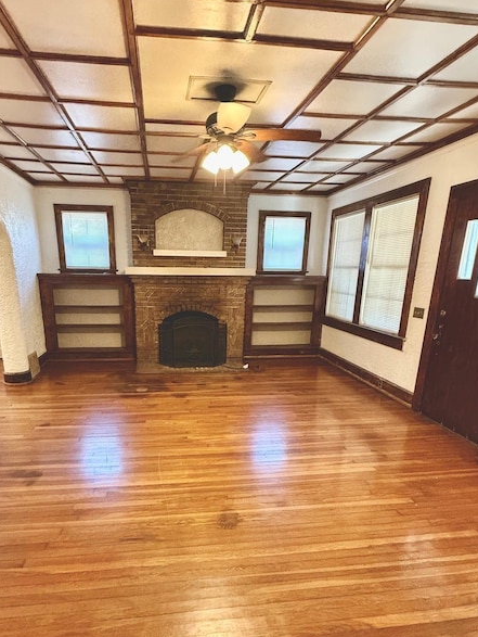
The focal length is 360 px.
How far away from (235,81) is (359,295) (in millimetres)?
3442

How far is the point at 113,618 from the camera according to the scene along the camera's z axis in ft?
4.59

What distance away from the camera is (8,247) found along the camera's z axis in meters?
4.40

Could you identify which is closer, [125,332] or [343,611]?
[343,611]

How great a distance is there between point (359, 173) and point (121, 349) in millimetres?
4294

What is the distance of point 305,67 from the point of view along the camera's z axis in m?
2.64

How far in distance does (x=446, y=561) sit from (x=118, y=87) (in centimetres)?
364

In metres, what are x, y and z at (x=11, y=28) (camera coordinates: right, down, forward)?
(-1.23, -1.50, 2.11)

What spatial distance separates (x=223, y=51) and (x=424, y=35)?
3.58 ft

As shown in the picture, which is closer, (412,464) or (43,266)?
(412,464)

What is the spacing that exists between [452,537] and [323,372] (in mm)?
3615

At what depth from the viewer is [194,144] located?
4055mm

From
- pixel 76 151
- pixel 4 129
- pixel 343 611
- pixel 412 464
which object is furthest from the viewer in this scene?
pixel 76 151

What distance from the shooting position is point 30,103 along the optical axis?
297 cm

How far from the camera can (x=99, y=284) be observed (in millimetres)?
5849

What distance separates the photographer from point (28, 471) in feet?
8.27

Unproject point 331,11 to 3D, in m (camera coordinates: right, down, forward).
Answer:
(0.43, -1.46, 2.11)

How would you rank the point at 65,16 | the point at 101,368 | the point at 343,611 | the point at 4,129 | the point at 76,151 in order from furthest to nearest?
the point at 101,368, the point at 76,151, the point at 4,129, the point at 65,16, the point at 343,611

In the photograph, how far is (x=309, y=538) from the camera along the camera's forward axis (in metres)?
2.02

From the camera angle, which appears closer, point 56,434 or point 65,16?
point 65,16

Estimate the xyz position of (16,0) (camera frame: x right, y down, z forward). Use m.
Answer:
(-1.08, -1.48, 1.92)

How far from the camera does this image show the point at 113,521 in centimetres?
203

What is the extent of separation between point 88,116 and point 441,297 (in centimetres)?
366
